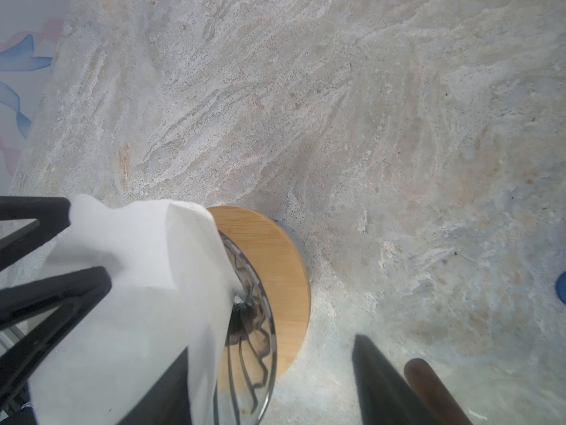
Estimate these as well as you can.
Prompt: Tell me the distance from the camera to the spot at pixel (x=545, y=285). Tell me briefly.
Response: Maybe 8.1 in.

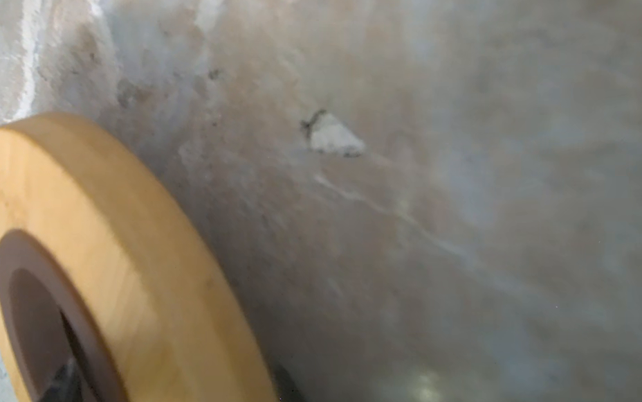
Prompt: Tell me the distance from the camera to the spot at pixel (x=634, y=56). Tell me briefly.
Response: Maybe 2.3 in.

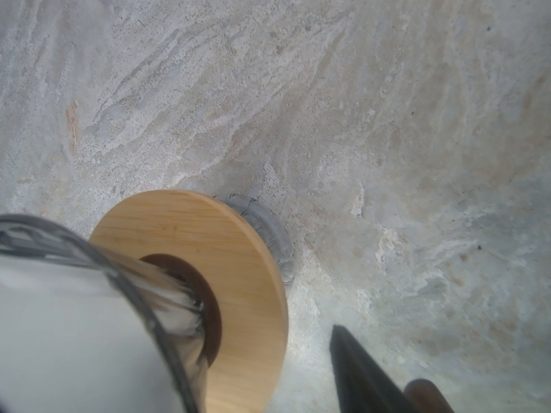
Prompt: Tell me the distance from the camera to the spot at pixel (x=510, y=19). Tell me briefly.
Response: Maybe 6.5 in.

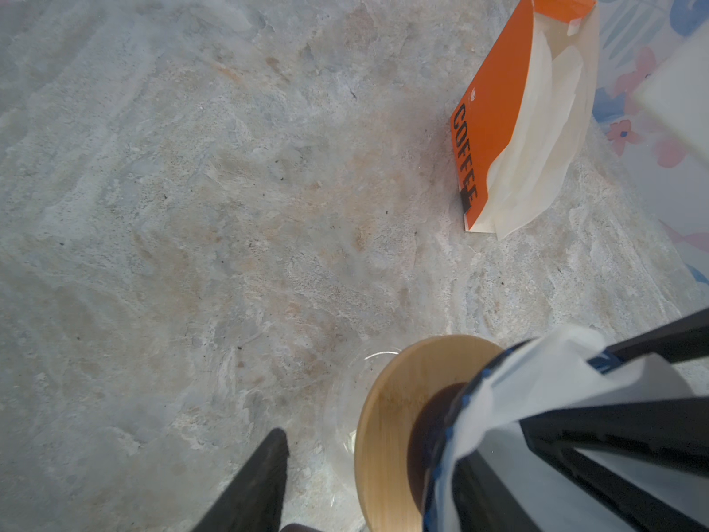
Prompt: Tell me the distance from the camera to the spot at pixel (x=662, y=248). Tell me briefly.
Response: Maybe 14.5 in.

